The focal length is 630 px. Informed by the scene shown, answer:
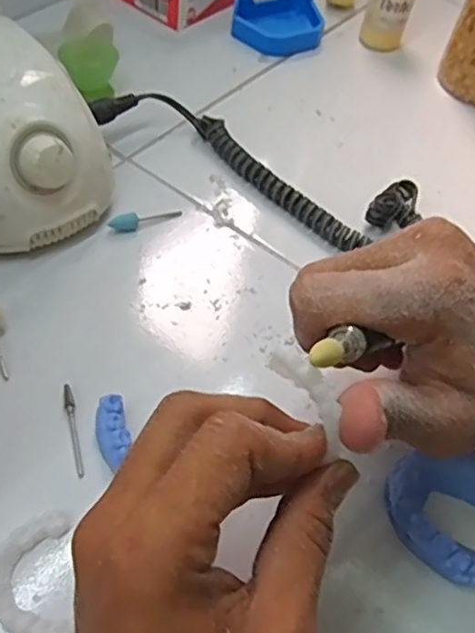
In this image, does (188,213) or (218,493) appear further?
(188,213)

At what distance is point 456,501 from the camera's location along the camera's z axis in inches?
12.49

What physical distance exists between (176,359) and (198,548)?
0.559ft

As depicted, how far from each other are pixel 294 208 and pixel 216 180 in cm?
6.0

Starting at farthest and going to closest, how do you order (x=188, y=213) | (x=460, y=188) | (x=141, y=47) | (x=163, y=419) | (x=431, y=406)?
(x=141, y=47)
(x=460, y=188)
(x=188, y=213)
(x=431, y=406)
(x=163, y=419)

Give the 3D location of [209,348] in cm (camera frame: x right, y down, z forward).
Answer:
(-1.6, 1.8, 35.4)

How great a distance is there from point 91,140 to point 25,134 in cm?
4.6

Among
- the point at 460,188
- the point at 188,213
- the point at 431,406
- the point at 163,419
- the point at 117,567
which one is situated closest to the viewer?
the point at 117,567

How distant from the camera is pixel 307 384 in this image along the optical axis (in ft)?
0.732

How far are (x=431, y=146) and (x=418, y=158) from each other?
20 millimetres

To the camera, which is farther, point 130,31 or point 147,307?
point 130,31

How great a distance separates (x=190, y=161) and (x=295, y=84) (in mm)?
129

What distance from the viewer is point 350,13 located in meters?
0.624

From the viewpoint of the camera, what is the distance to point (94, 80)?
0.482m

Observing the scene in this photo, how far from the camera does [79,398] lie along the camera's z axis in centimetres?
31.9

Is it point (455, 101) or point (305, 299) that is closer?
point (305, 299)

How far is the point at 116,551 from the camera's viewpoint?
0.582 ft

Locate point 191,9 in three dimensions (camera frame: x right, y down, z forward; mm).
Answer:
(-41, -264, 562)

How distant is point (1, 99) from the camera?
1.135ft

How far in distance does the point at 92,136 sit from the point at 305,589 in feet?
0.944

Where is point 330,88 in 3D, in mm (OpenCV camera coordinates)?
(73, -182, 529)

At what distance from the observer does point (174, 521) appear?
0.590ft

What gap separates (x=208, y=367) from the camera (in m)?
0.345
